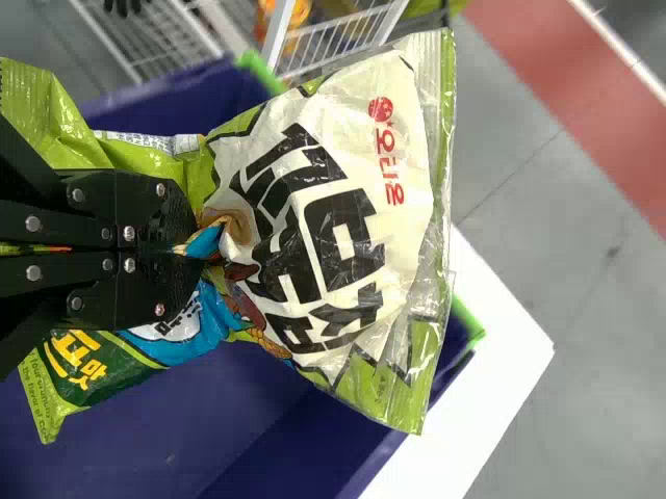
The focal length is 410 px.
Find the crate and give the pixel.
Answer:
[281, 437]

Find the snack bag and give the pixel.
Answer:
[323, 229]

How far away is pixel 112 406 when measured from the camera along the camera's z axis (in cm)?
36.7
